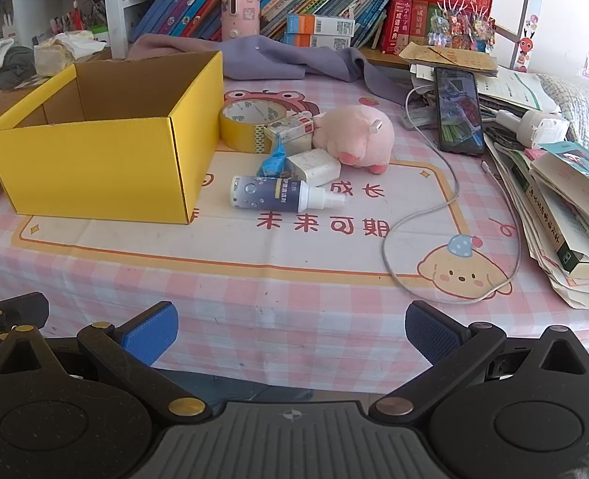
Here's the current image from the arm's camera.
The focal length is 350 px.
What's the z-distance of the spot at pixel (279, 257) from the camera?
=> Approximately 12.8in.
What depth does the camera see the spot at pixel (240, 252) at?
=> Close to 12.8in.
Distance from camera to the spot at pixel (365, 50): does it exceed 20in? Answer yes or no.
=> yes
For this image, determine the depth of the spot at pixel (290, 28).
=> I'd say 25.8in.
